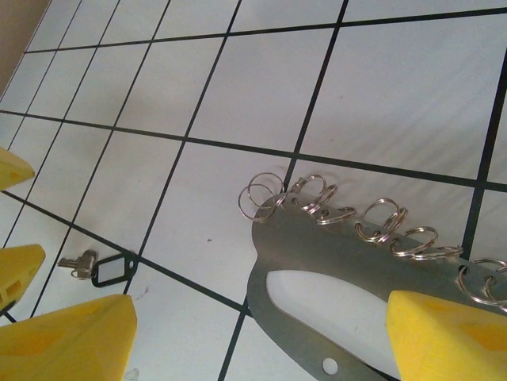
Robot, how far are your fingertips from the key near (81, 266), in inches? Digits only.
=> 8.9
